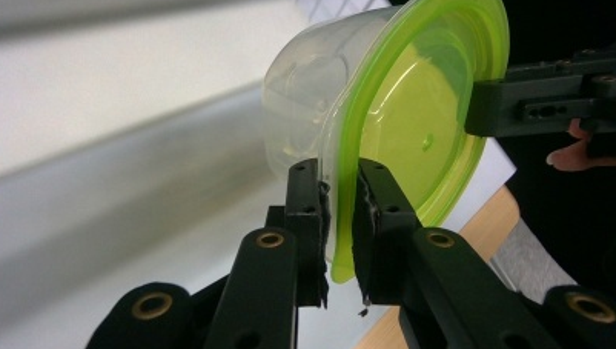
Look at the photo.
[INFO] direct distance the spot at column 202, row 66–the spot at column 607, row 105 (millimeters): 254
[INFO] closer: the spot at column 472, row 228 or the spot at column 352, row 151: spot at column 352, row 151
[INFO] the spot at column 306, row 271 camera distance (millimeters): 79
